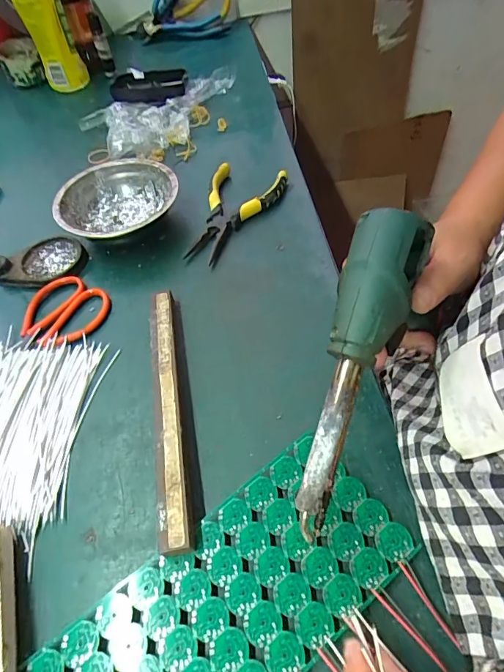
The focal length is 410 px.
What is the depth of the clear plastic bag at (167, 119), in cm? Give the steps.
Edge pixels: (79, 128), (235, 78)
Actual size ≈ 21.2 cm
Size in the image = √((235 - 79)² + (128 - 78)²) = 164 px
Distance from the camera = focal length × actual size / size in the image = 410 × 21.2 / 164 = 53.0 cm
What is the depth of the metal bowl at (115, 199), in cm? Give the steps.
Edge pixels: (52, 216), (178, 180)
Actual size ≈ 14.4 cm
Size in the image = √((178 - 52)² + (216 - 180)²) = 131 px
Distance from the camera = focal length × actual size / size in the image = 410 × 14.4 / 131 = 45.1 cm
